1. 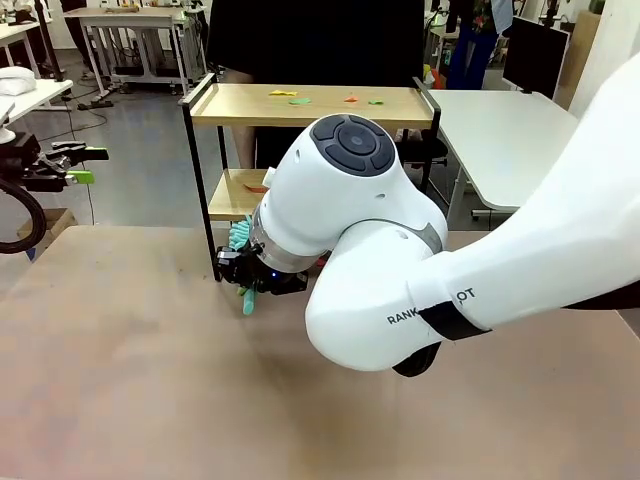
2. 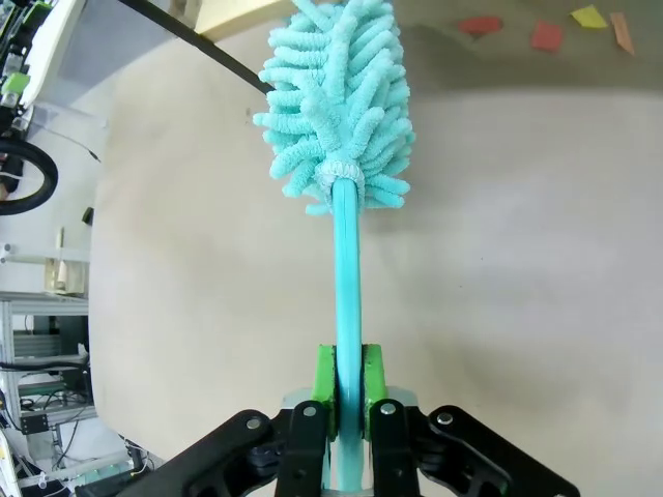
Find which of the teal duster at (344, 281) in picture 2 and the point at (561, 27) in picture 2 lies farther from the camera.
The point at (561, 27) in picture 2.
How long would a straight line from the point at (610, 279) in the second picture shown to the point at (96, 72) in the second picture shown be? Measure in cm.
About 328 cm.
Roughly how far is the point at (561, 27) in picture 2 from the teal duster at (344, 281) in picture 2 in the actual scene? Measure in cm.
About 31 cm.
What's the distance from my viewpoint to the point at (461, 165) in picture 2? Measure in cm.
About 28 cm.
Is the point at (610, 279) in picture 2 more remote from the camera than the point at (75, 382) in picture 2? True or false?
False.
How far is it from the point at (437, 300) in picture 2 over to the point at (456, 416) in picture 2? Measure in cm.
About 19 cm.
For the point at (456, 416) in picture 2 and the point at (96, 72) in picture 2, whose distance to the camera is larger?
The point at (96, 72) in picture 2.
